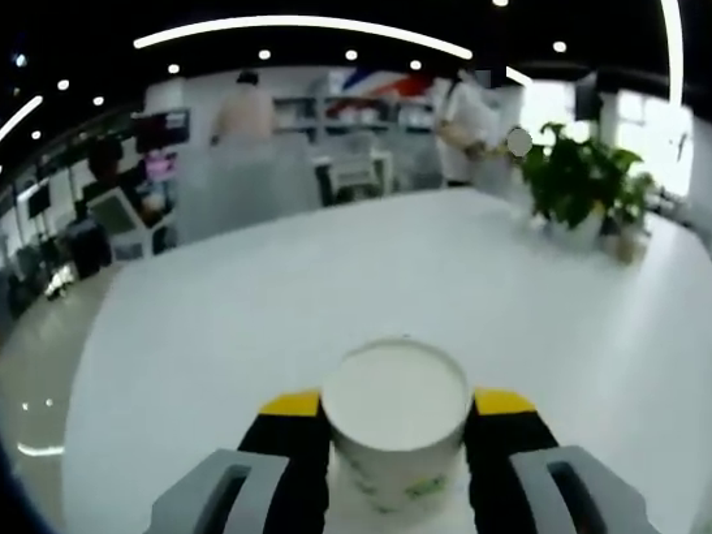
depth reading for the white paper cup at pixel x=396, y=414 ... 0.081m
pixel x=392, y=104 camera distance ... 4.707m
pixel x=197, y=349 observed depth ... 0.323m
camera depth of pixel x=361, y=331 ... 0.347m
